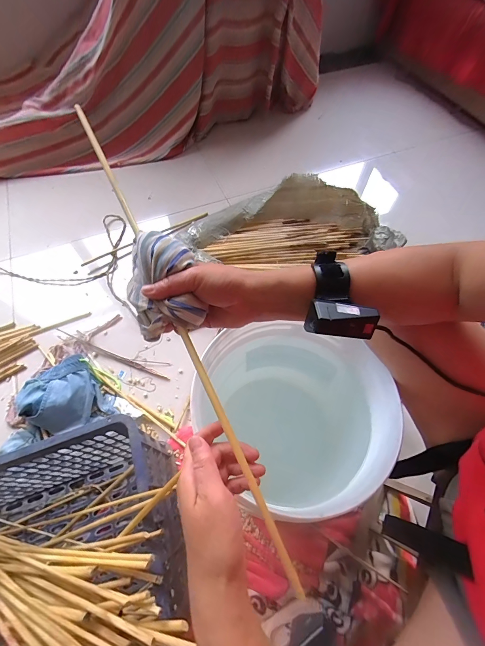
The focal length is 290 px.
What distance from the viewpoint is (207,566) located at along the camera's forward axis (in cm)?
21.6

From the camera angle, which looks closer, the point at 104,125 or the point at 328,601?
the point at 328,601

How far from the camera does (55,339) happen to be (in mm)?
856

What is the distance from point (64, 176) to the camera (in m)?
1.231

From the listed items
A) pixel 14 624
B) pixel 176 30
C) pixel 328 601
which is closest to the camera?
pixel 14 624

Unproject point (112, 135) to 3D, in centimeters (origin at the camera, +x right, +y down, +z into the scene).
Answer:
(-53.8, -77.7, 121.8)

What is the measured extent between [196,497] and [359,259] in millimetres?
283

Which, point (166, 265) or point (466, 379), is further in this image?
point (466, 379)

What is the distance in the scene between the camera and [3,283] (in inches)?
37.89

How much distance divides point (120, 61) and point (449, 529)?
1573 mm

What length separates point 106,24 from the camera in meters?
1.003

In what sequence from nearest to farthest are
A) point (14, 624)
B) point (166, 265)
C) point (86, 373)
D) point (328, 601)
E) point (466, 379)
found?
point (166, 265) → point (466, 379) → point (14, 624) → point (328, 601) → point (86, 373)

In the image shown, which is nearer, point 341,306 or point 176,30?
point 341,306

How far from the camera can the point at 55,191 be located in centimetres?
121.5

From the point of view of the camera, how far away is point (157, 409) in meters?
0.779

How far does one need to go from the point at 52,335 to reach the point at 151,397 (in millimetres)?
360

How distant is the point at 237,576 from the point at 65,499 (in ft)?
2.052

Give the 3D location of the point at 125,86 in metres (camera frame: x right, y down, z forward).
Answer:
(-0.451, -0.916, 1.139)

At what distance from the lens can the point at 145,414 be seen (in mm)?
756

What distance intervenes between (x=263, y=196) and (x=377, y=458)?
2.965ft

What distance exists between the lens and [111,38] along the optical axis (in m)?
1.036

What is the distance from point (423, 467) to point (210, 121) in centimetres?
155.1

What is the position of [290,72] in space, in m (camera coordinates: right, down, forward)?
(0.210, -1.093, 1.285)
